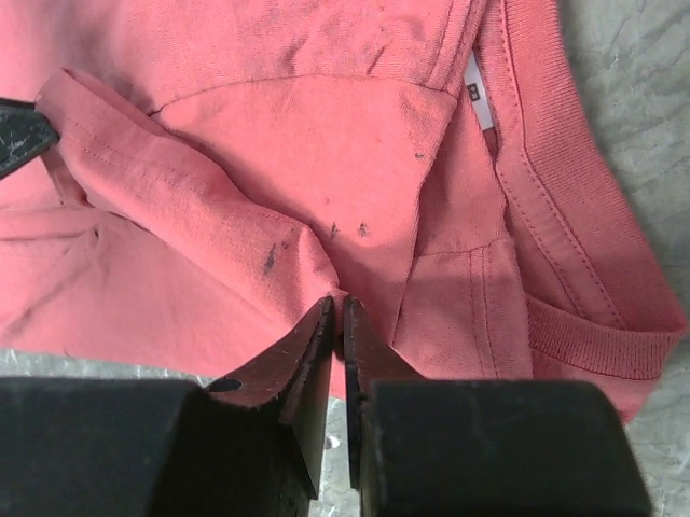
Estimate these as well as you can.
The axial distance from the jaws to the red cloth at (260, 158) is 5.9 centimeters.
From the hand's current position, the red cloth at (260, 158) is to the left.
